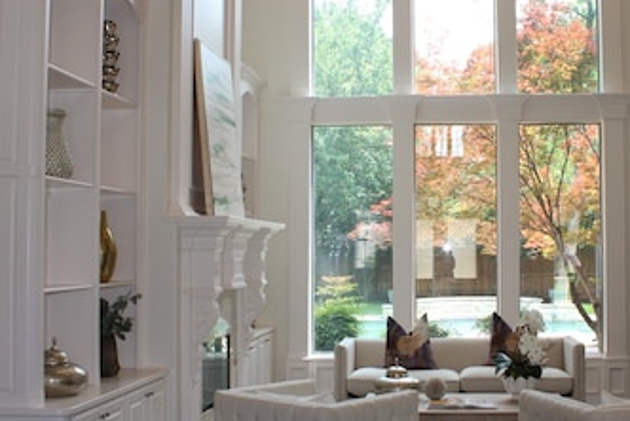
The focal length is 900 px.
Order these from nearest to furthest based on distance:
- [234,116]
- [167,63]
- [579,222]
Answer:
[167,63] < [234,116] < [579,222]

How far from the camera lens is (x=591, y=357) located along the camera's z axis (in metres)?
8.90

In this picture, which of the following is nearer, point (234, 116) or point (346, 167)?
point (234, 116)

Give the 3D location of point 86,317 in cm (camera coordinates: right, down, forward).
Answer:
(-130, 62, 533)

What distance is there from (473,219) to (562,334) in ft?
4.84

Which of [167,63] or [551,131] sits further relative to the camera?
[551,131]

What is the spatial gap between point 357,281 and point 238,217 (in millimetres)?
2840

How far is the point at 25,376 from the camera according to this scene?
4552 millimetres

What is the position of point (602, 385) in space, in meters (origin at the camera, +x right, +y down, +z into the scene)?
(2.89, 1.76, 8.88)

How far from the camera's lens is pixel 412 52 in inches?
368

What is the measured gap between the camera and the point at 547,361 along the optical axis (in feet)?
27.4

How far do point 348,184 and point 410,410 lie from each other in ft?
14.8

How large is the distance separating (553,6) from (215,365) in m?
5.06

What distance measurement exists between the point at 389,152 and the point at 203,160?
330 centimetres

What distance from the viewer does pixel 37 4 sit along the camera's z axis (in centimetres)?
466

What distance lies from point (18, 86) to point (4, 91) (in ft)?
0.24

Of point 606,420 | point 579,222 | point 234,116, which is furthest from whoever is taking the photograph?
point 579,222

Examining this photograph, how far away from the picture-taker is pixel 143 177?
6.04 metres

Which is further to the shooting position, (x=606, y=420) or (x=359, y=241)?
(x=359, y=241)

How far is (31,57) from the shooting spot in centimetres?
465

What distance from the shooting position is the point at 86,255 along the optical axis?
528 cm

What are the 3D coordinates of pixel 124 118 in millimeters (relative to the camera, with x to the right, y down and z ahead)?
(-1246, -606, 6088)

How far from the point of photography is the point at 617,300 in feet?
29.1
